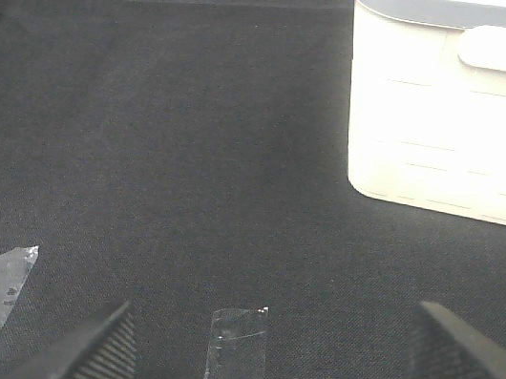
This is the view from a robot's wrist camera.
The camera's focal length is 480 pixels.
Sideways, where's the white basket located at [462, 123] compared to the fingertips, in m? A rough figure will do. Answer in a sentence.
The arm's lateral step to align the jaws with the white basket located at [462, 123] is 0.15 m right.

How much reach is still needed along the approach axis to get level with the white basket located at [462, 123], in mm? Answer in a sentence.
Along where the gripper points, the separation between its tips and the white basket located at [462, 123] is 255 mm.

